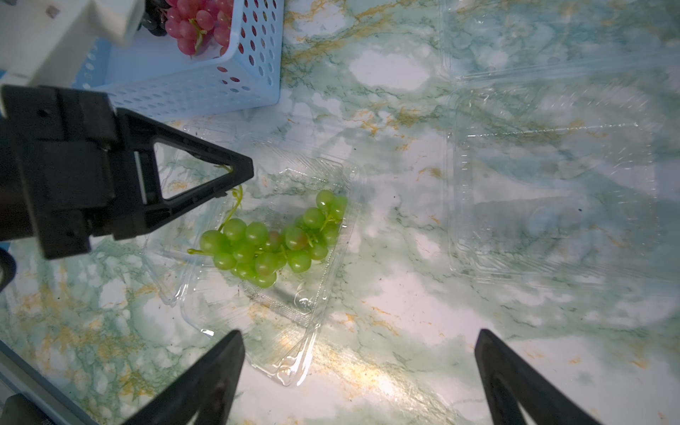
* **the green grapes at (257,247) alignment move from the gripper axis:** 8.3 centimetres to the left, then 3.1 centimetres down
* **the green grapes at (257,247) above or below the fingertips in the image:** above
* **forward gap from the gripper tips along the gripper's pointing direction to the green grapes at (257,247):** 10.5 centimetres
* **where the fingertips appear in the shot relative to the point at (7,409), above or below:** above
